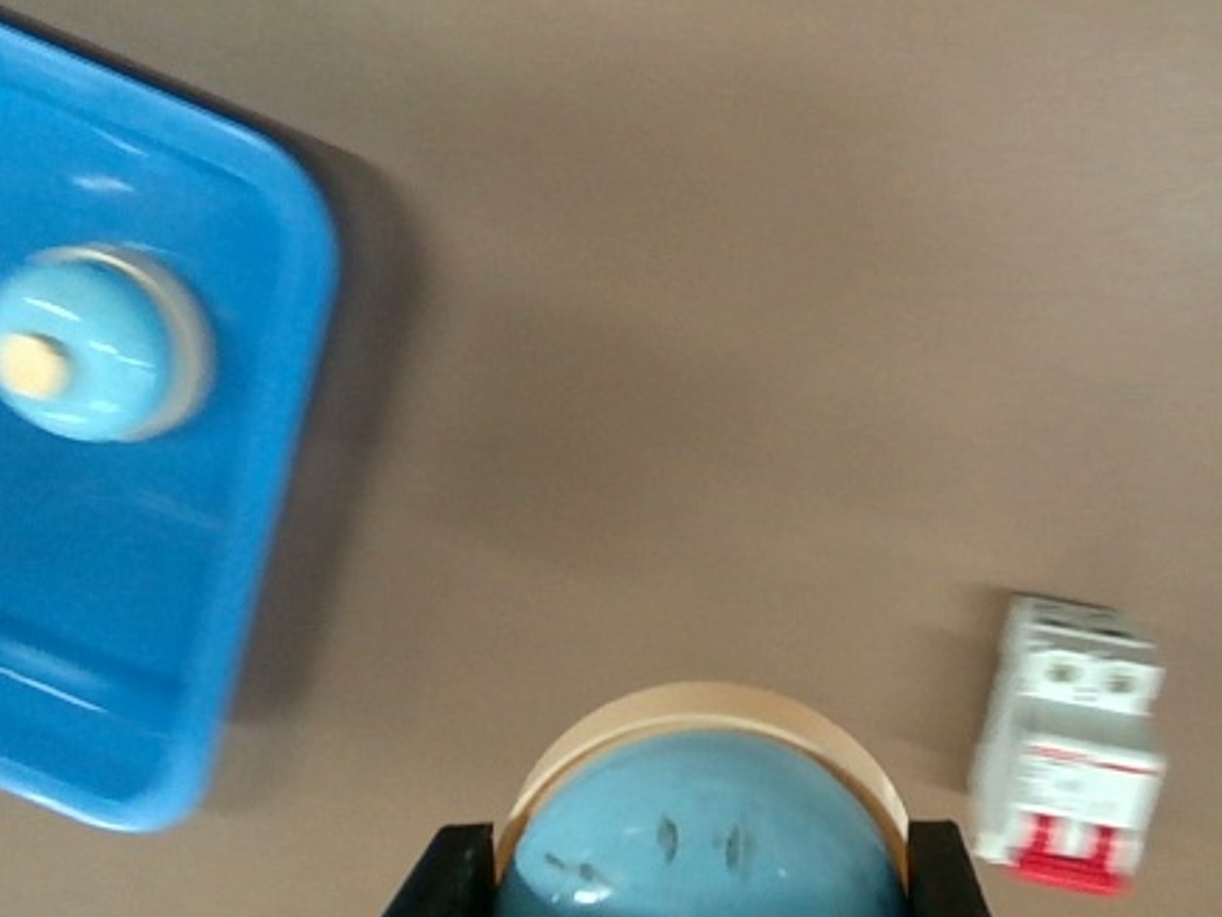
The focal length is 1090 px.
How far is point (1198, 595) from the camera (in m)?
0.350
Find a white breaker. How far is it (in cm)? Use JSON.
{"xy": [1069, 733], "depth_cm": 30.6}
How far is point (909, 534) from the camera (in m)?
0.356
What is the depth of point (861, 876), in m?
0.136
